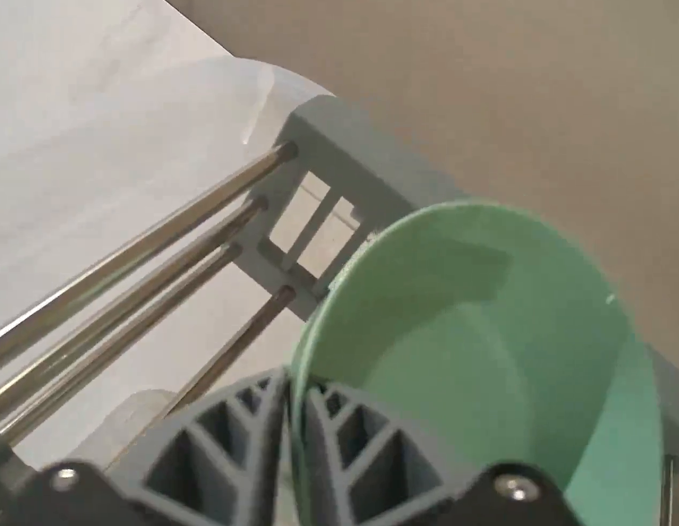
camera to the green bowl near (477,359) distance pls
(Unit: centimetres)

Estimated at 19.5 cm.

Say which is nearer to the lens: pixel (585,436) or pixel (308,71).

Pixel (585,436), I think.

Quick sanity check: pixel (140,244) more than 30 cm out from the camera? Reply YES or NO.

NO

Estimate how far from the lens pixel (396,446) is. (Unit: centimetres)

I'd estimate 9.5 cm.

